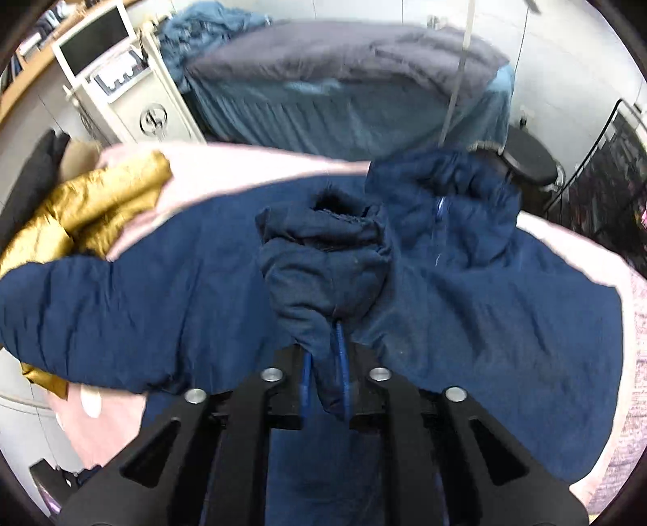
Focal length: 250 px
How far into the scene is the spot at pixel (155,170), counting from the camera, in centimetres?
34.9 centimetres

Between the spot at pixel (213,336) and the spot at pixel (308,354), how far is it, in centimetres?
14.0 centimetres

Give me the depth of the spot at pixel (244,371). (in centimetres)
17.7 centimetres

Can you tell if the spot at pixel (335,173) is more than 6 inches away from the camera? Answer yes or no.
yes

